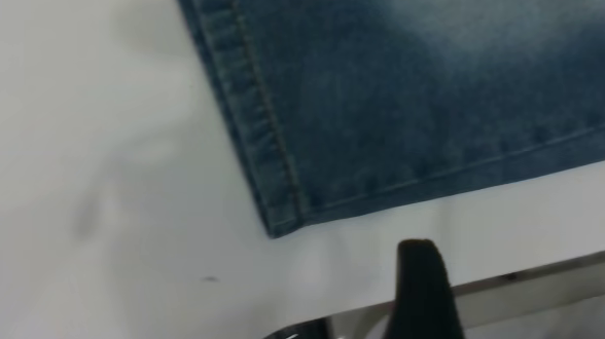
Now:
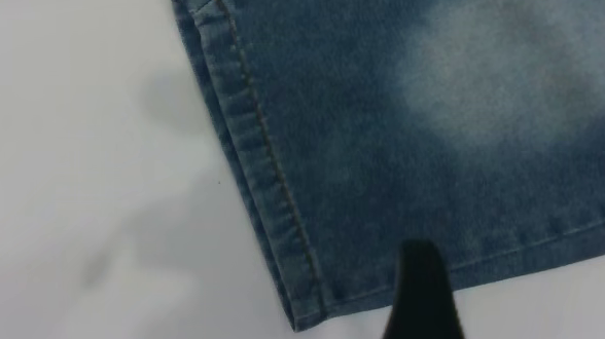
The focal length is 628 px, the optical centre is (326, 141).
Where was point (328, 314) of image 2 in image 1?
[305, 222]
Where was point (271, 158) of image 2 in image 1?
[247, 60]
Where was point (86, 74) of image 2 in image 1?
out of view
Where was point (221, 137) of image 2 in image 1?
[194, 36]
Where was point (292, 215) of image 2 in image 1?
[269, 120]
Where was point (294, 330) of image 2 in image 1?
[270, 236]
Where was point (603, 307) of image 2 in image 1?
[580, 219]
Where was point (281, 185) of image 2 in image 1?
[257, 89]
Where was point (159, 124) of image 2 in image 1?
[127, 21]
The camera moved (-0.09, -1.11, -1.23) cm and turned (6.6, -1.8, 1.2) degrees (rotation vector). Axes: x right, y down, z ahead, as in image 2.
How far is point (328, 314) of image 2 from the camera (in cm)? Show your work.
Same point in image 1: (305, 222)
Lens distortion: small
With the camera's turn undone = (305, 222) rotated by (-6.6, 1.8, -1.2) degrees = (327, 297)
Disparity in y = 297 - 314 = -17 px
Pixels from centre = 297 - 141 = 156 px
Depth = (focal length * move down - pixels from centre * move ahead) / disparity = (628 * (-1.11) - 156 * (-1.23)) / (-17) = (-697.08 - (-191.88)) / (-17) = -505.2 / (-17) = 29.7 cm
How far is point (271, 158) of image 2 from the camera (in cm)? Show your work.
Same point in image 1: (247, 60)
Lens distortion: small
With the camera's turn undone = (247, 60) rotated by (-6.6, 1.8, -1.2) degrees = (267, 134)
Disparity in y = 134 - 158 = -24 px
Pixels from centre = 134 - 141 = -7 px
Depth = (focal length * move down - pixels from centre * move ahead) / disparity = (628 * (-1.11) - (-7) * (-1.23)) / (-24) = (-697.08 - 8.61) / (-24) = -705.69 / (-24) = 29.4 cm
